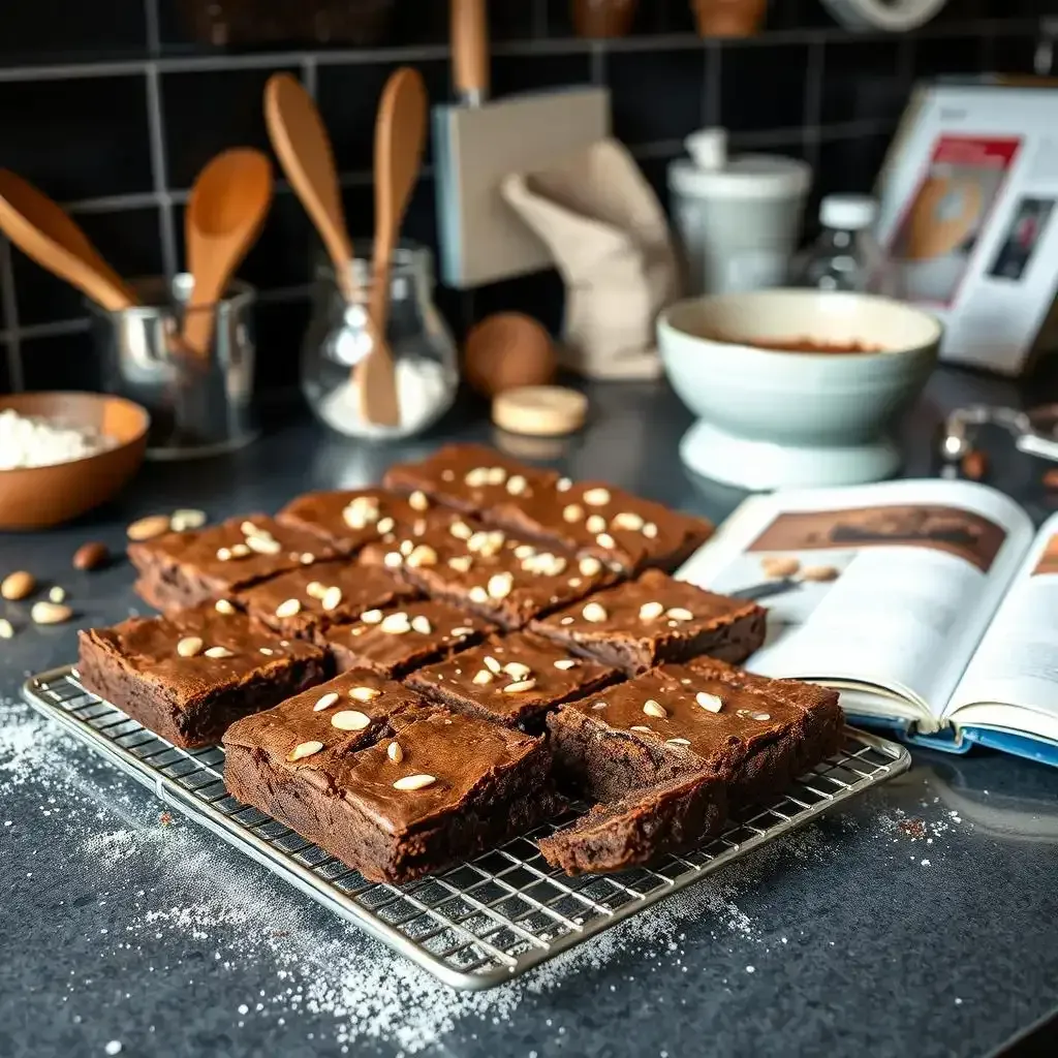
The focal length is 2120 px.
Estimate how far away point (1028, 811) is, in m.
1.099
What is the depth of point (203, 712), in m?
1.104
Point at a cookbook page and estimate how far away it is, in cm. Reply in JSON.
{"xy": [870, 582], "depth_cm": 124.5}
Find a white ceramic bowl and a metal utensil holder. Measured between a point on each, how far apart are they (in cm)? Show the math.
White ceramic bowl: pixel (796, 387), depth ≈ 139.9 cm
Metal utensil holder: pixel (181, 372), depth ≈ 146.6 cm
Offset across the image ≈ 41.7 cm
Depth offset = 146.6 - 139.9 = 6.7 cm
Distance = sqrt(offset across the image^2 + depth offset^2) = sqrt(41.7^2 + 6.7^2) = 42.2 cm
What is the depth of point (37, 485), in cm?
132.9
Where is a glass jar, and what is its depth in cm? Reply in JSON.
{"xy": [356, 340], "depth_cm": 151.1}
